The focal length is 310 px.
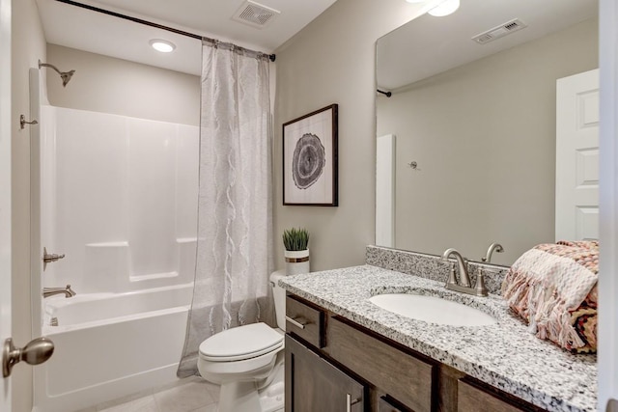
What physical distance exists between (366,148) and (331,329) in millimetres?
1001

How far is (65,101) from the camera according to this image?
2.52 meters

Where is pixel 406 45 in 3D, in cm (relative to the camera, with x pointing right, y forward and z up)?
(46, 149, 76)

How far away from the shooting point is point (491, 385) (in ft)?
2.08

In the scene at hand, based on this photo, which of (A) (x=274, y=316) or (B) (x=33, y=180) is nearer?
(B) (x=33, y=180)

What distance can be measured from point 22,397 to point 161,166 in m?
1.92

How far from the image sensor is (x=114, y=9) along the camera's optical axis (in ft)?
6.46

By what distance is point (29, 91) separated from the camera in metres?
1.62

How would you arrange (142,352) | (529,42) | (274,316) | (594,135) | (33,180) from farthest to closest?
(274,316) > (142,352) > (33,180) > (529,42) > (594,135)

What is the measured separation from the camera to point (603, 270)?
14.2 inches

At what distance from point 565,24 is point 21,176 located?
2.24 m

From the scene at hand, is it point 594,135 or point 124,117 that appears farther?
point 124,117

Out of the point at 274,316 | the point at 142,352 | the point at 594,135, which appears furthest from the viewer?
the point at 274,316

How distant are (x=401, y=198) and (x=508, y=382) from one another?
3.33ft

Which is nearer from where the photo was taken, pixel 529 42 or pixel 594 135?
pixel 594 135

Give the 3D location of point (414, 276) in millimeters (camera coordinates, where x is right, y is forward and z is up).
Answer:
(474, 1409, -316)

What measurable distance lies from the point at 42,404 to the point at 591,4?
3.05 m

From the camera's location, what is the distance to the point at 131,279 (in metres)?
2.72

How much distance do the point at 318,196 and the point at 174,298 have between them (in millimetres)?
1790

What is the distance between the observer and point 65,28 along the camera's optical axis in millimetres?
2184

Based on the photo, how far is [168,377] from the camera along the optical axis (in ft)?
6.98

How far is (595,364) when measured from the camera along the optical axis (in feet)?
2.09

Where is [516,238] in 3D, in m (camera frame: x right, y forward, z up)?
(0.73, 1.11, -0.12)
